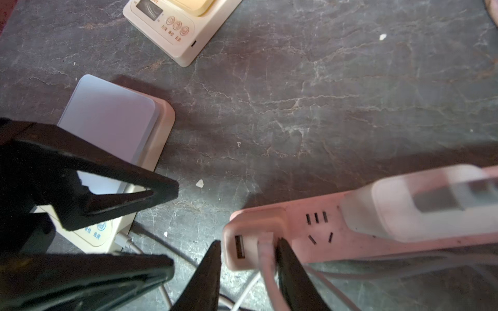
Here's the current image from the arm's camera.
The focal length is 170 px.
Lining up with the USB plug near column 265, row 242 — what's the left/right and up/down move for the gripper? Report lengths in cm. Right: 0.9 cm / up: 1.3 cm.
At what distance from the camera does the USB plug near column 265, row 242 appear? Report lengths in cm. 8.5 cm.
